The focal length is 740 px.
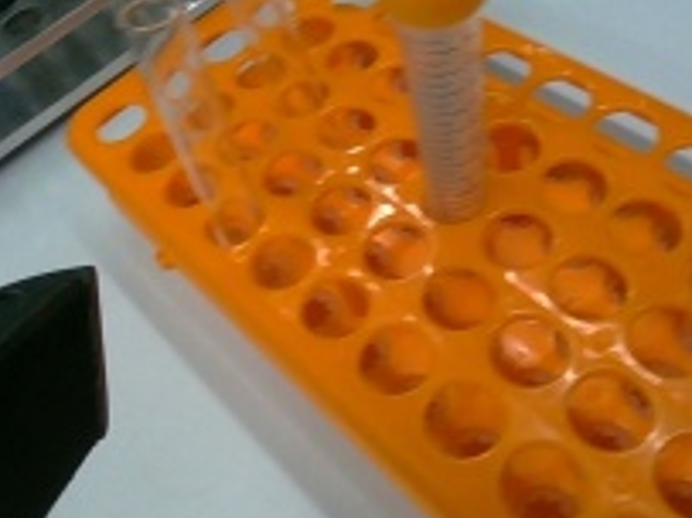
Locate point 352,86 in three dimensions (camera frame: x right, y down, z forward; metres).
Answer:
(0.002, -0.055, 0.234)

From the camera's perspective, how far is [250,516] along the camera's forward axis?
0.711 ft

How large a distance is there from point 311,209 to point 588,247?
0.250 feet

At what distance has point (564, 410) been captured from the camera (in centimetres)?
16.3

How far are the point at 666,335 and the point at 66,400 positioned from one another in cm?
13.5

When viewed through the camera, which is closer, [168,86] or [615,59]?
[168,86]

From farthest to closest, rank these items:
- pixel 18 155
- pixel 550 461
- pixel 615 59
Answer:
pixel 18 155 → pixel 615 59 → pixel 550 461

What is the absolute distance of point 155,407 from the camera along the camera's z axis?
244 millimetres

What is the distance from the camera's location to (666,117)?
0.199m

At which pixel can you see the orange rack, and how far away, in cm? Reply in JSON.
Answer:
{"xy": [547, 390], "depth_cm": 16.6}

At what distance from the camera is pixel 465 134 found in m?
0.167

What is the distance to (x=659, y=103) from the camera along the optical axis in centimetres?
20.2

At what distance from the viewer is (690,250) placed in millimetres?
177

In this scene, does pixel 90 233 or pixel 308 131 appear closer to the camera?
pixel 308 131

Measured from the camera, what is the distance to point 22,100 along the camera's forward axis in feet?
1.064

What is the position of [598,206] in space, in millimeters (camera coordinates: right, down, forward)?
(66, -14, 189)

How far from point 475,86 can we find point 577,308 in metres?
0.060

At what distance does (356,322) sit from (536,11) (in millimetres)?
182
